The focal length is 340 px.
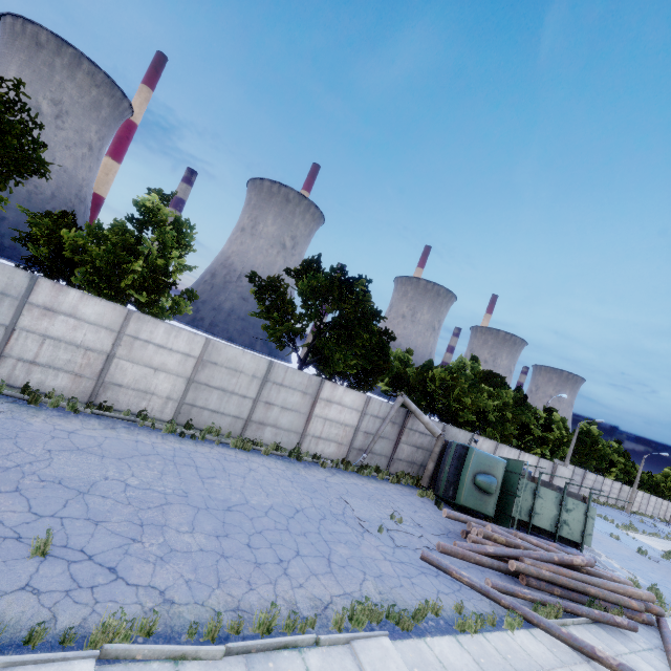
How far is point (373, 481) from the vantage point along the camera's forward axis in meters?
16.4

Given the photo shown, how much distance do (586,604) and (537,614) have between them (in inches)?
155

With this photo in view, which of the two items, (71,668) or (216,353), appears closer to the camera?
(71,668)

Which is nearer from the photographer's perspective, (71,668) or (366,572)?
(71,668)

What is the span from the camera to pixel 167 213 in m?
14.4

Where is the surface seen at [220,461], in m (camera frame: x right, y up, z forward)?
(-4.02, -4.43, 11.76)

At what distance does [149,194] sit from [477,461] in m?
19.3

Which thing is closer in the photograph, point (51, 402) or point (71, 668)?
point (71, 668)

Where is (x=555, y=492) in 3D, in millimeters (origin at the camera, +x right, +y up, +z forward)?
(11917, -8504, 18203)

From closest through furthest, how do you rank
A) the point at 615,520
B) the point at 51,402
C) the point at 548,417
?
the point at 51,402
the point at 548,417
the point at 615,520

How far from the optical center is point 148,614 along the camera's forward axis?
5.18 meters

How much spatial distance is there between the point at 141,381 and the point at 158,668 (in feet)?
33.2

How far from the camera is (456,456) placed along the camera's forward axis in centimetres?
1748

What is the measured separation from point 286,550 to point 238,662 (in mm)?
3197

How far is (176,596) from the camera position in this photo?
5711mm

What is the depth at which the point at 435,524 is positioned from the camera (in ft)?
45.7

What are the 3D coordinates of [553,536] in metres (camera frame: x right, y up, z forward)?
(11.61, -10.72, 17.91)

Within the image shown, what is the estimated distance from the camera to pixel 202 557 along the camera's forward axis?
6.86 metres

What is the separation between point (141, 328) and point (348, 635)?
11525mm

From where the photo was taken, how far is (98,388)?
12180 millimetres

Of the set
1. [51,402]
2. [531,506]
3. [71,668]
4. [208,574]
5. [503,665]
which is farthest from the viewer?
[531,506]

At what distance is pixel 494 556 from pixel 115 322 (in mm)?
16029

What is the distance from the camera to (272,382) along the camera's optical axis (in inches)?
606
